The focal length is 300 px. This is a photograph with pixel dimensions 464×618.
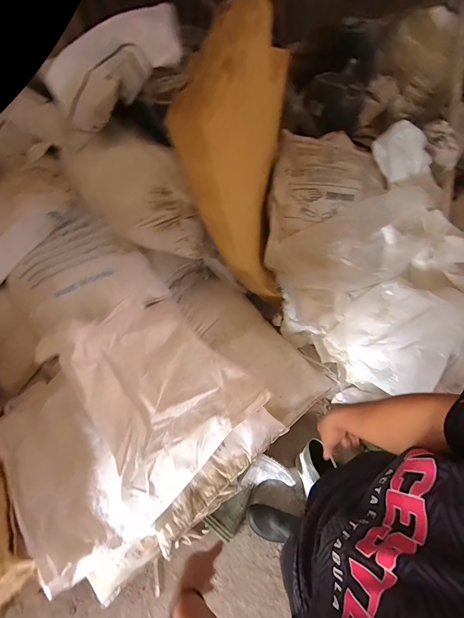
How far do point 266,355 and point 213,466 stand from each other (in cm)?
49.4

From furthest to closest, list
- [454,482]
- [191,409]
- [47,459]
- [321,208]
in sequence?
[321,208] → [47,459] → [191,409] → [454,482]

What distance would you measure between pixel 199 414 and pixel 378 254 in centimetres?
101.4

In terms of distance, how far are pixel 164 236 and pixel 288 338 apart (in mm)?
688

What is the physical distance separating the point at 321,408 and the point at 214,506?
626mm

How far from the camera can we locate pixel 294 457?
1308 mm

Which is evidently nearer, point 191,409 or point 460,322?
point 191,409

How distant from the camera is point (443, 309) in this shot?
108.5 centimetres

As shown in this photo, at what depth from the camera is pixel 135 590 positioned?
42.28 inches

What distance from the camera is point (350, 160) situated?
144.4cm

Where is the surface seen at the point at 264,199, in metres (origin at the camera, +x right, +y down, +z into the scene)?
(0.147, -0.489, 1.384)

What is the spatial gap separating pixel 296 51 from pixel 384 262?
1.714 metres

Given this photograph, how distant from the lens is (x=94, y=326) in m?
0.900

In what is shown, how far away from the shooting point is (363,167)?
1.442 metres

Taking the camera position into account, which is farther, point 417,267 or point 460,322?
point 417,267

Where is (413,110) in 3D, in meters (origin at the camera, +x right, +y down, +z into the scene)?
(1.181, -1.287, 2.016)

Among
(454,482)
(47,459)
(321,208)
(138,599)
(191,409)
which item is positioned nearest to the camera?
(454,482)

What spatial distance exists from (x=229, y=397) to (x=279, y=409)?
0.446m

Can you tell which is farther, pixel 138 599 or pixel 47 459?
pixel 138 599

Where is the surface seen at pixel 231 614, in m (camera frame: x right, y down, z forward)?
(-0.002, 1.071, 1.026)

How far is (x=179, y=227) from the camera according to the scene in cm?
115.1

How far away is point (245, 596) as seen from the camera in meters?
1.061

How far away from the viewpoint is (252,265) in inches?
46.39
